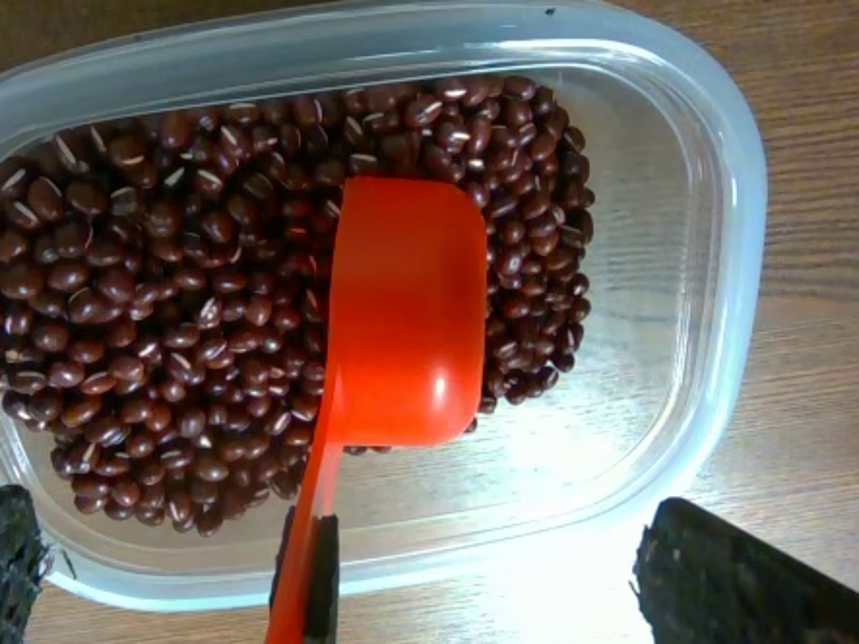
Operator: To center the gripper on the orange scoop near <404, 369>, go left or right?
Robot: From what I can see, right.
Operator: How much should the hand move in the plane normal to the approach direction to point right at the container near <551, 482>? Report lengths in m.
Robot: It's 0.074 m right and 0.088 m down in the gripper's frame.
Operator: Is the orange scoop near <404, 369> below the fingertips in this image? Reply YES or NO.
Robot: NO.
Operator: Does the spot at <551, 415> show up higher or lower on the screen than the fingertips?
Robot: The spot at <551, 415> is higher in the frame.
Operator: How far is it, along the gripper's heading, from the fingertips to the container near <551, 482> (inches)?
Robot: I'd say 4.3 in.
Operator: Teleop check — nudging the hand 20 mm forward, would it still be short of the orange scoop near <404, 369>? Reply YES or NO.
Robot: YES
